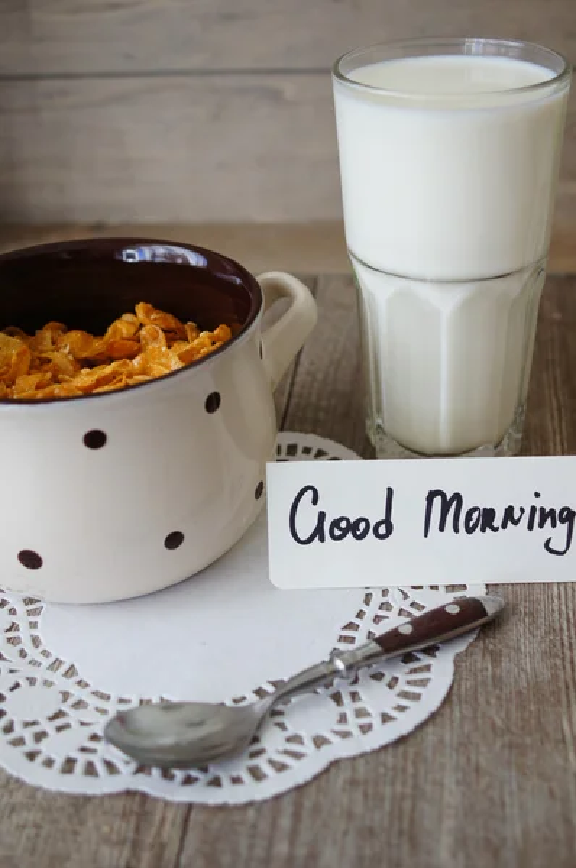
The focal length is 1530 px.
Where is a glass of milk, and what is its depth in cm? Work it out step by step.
Pixel: (449, 233)
Opposite edges: (443, 453), (452, 39)
Size in pixels = sqrt((452 - 443)^2 + (453 - 39)^2) = 414 px
Actual size ≈ 14.1 cm
Distance = focal length * actual size / size in pixels = 1530 * 14.1 / 414 = 52.1 cm
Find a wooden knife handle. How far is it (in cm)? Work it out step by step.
Pixel: (439, 624)
Opposite edges: (379, 645), (502, 602)
Size in pixels = sqrt((502 - 379)^2 + (645 - 602)^2) = 130 px
Actual size ≈ 4.1 cm
Distance = focal length * actual size / size in pixels = 1530 * 4.1 / 130 = 48.3 cm
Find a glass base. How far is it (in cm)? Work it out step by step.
Pixel: (481, 452)
Opposite edges: (374, 446), (521, 441)
Size in pixels = sqrt((521 - 374)^2 + (446 - 441)^2) = 147 px
Actual size ≈ 5.6 cm
Distance = focal length * actual size / size in pixels = 1530 * 5.6 / 147 = 58.3 cm
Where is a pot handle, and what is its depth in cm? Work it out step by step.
Pixel: (287, 323)
Opposite edges: (274, 388), (290, 275)
Size in pixels = sqrt((290 - 274)^2 + (388 - 275)^2) = 114 px
Actual size ≈ 4.1 cm
Distance = focal length * actual size / size in pixels = 1530 * 4.1 / 114 = 55.0 cm
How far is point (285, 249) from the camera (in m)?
0.760
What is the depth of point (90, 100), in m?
0.758
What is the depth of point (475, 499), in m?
0.496
